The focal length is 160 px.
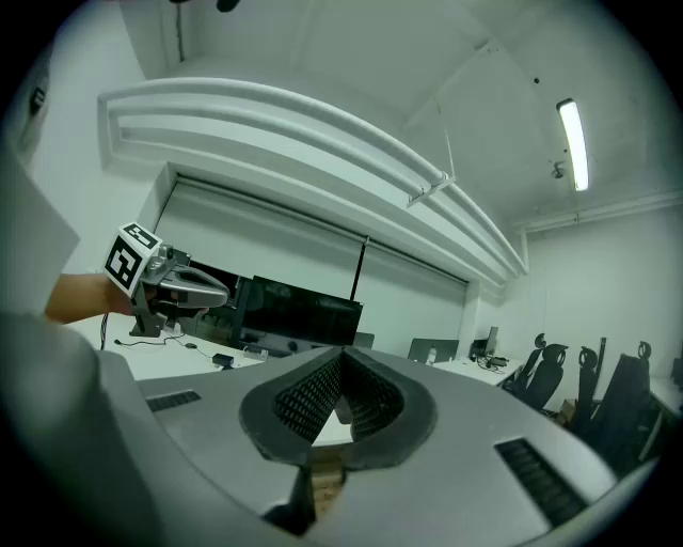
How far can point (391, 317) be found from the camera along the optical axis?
1536 millimetres

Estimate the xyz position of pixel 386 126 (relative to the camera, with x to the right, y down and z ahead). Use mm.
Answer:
(490, -1601, 1404)

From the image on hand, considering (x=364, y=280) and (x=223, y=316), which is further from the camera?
(x=364, y=280)

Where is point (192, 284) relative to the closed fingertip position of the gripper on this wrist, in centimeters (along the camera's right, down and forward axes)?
(-21.7, -3.3, 8.3)

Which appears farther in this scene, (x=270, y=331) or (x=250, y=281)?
(x=250, y=281)

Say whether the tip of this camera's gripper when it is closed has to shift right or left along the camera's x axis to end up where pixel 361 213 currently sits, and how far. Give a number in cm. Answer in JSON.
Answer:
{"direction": "right", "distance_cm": 15.8}

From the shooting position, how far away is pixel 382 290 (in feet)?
5.015

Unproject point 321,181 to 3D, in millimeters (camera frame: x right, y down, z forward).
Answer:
(-158, -681, 1125)

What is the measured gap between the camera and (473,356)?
66.84 inches

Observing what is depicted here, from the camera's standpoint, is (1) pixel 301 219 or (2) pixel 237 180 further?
(1) pixel 301 219

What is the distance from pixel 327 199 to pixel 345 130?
529mm

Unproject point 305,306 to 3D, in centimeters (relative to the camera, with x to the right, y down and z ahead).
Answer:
(-19.9, 18.9, 84.8)

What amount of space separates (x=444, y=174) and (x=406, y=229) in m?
0.671

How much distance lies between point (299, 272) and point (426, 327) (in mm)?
1535

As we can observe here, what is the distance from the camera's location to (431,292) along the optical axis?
1776 millimetres

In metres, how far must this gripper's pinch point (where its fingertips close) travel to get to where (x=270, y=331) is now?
0.819

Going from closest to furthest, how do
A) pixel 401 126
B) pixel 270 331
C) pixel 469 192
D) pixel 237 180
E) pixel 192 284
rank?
pixel 192 284 → pixel 270 331 → pixel 237 180 → pixel 401 126 → pixel 469 192

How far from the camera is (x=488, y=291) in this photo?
2.006 metres

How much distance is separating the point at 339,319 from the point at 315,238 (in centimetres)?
74.3

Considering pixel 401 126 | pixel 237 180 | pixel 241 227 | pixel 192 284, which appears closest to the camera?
pixel 192 284

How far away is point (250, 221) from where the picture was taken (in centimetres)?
116.8

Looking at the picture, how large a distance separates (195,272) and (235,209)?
3.969 feet

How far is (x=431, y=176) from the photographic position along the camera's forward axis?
0.846 meters

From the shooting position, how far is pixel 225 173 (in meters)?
0.901

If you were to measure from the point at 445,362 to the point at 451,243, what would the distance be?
1292mm

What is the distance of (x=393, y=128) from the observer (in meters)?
1.418

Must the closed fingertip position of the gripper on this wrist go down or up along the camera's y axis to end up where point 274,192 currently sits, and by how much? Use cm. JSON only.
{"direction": "up", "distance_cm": 62.3}
